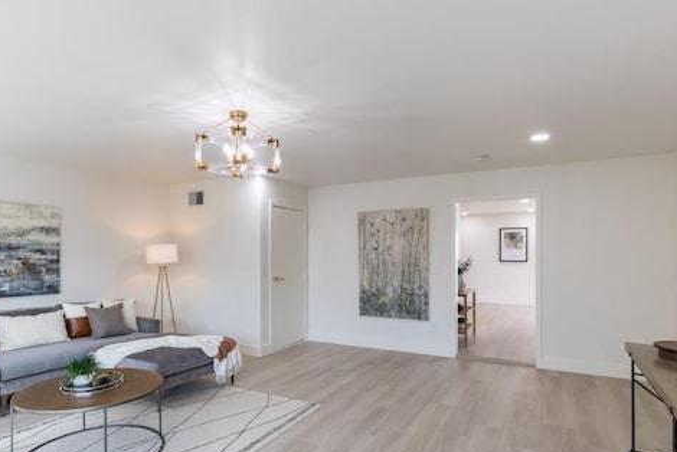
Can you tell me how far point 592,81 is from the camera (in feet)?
8.75

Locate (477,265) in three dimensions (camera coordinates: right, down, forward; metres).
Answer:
(3.55, 1.05, 11.05)

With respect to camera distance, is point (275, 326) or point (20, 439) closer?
point (20, 439)

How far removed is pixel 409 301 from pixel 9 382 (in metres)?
4.48

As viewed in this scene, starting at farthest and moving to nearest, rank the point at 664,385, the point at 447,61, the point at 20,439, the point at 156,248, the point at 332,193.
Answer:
1. the point at 332,193
2. the point at 156,248
3. the point at 20,439
4. the point at 447,61
5. the point at 664,385

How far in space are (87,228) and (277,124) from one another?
3.20 m

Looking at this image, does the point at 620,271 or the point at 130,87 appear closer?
the point at 130,87

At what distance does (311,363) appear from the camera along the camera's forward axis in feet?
16.6

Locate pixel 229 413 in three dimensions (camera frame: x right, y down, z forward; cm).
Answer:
(-92, 158, 335)

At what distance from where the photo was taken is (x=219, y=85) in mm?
2534

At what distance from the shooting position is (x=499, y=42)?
2163 millimetres

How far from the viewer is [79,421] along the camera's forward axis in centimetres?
314

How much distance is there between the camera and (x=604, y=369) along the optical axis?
15.5ft

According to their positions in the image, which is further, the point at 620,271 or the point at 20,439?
the point at 620,271

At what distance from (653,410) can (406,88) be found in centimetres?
346

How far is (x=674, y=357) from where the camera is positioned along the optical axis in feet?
7.73

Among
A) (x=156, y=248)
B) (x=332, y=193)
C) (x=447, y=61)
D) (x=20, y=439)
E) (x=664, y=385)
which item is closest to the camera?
(x=664, y=385)

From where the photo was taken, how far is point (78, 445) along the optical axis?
2.72 metres

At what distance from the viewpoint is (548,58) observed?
235 cm

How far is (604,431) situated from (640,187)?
8.92 feet

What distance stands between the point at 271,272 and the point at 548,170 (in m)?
3.62

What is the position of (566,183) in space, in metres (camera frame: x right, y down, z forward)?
(2.60, -0.47, 5.04)

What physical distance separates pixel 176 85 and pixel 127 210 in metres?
3.55
